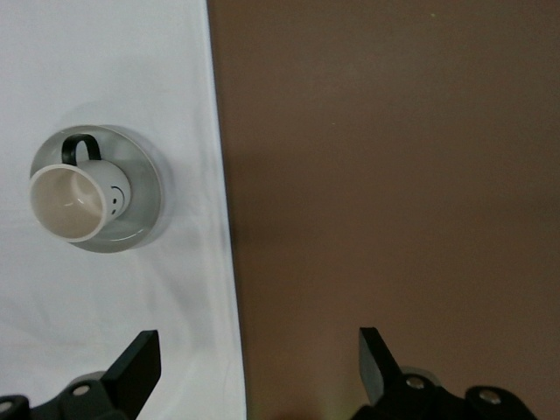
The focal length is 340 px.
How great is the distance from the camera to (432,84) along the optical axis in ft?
1.450

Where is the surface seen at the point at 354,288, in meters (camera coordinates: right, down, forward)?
(0.113, 0.120, 0.528)

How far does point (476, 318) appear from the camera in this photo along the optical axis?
1.771 feet

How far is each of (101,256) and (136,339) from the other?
439 mm

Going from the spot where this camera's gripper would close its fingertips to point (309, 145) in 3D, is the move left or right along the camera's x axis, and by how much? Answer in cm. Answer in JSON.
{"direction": "right", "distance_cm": 4.8}

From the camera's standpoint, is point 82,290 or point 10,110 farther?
point 82,290

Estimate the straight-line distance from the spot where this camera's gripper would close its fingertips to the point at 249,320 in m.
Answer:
0.402

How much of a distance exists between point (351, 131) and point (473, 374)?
46.4cm

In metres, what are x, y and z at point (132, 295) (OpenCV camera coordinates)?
(-0.238, 0.133, 0.535)

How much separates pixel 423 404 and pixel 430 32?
0.458 m

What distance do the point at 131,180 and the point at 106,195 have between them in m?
0.076

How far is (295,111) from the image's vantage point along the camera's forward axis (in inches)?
17.86

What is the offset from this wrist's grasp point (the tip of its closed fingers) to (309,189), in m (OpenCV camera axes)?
(0.049, -0.091, 0.320)

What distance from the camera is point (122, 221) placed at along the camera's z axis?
49.6 cm

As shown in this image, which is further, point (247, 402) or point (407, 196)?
point (247, 402)

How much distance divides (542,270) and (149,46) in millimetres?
654

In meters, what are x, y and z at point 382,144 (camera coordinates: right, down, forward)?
(0.138, -0.092, 0.465)

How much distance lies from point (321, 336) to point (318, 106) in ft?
1.182

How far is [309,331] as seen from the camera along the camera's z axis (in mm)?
551

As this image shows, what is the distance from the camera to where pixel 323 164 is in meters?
0.474

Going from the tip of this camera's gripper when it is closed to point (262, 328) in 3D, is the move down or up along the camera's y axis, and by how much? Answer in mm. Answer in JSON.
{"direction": "down", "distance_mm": 131}

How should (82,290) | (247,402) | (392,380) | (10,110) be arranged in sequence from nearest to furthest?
1. (392,380)
2. (10,110)
3. (82,290)
4. (247,402)

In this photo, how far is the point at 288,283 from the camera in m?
0.527

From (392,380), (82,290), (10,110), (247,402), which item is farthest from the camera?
(247,402)

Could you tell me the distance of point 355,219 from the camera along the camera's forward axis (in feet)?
1.627

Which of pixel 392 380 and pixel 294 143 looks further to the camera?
pixel 294 143

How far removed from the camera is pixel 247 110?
1.489 ft
